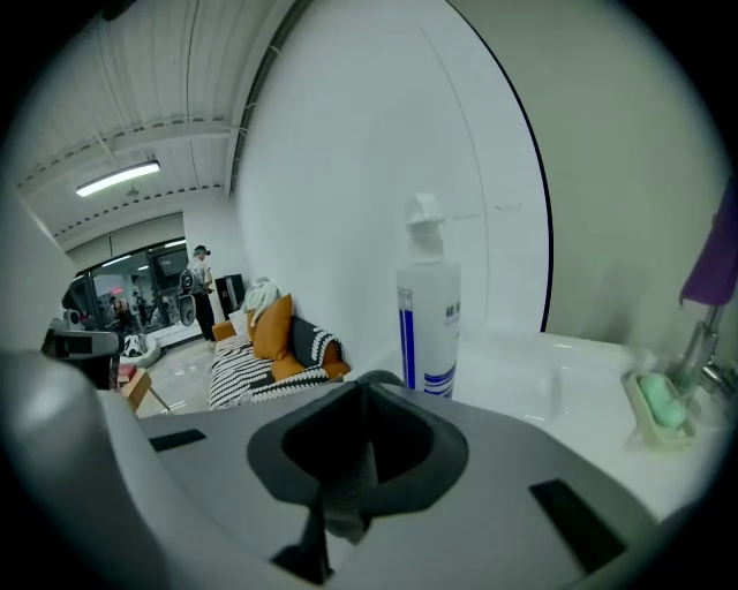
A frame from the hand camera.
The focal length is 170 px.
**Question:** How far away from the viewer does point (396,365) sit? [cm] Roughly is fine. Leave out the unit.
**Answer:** 28

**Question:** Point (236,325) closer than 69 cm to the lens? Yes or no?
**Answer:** No

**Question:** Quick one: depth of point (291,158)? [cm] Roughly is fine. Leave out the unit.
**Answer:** 63

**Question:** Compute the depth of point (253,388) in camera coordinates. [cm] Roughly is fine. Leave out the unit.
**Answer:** 79

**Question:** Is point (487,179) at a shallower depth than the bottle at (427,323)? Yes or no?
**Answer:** No

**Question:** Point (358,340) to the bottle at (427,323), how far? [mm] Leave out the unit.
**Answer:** 491

